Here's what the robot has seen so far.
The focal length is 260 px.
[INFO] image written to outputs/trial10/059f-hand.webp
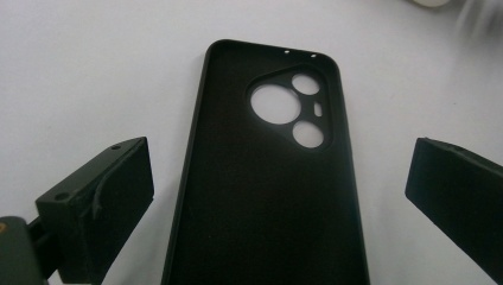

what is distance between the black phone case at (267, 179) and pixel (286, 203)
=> 0.6 inches.
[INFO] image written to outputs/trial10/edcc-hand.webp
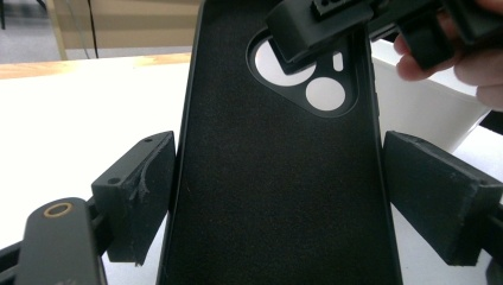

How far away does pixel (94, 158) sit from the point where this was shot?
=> 8.1 inches.
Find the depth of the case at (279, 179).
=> 3.4 inches.
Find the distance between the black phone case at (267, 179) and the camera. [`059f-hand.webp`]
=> 4.8 inches.
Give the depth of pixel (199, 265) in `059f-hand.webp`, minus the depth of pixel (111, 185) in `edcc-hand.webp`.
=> 1.6 inches.
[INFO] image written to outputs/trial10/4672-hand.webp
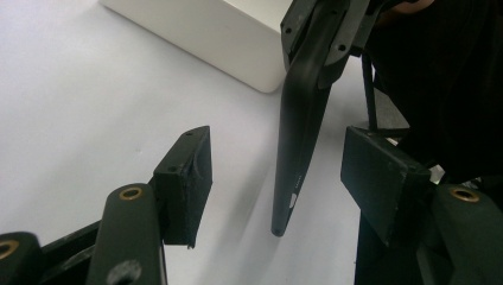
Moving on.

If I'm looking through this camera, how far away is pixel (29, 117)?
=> 9.1 inches.
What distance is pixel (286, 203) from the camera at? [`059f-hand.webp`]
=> 4.6 inches.
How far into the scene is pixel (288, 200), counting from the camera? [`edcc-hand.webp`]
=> 3.2 inches.
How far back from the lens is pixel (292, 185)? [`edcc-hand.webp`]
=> 3.3 inches.
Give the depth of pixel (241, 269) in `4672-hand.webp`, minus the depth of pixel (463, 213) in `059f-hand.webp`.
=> 6.1 inches.
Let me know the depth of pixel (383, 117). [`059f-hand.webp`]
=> 6.1 inches.
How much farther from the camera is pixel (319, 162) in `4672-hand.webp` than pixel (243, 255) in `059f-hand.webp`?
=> 8.5 inches.
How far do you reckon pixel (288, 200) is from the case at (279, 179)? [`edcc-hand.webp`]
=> 0.3 inches.
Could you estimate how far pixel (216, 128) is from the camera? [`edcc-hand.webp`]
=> 3.8 inches.
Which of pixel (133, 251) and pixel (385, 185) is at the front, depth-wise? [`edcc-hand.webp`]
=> Pixel (133, 251).
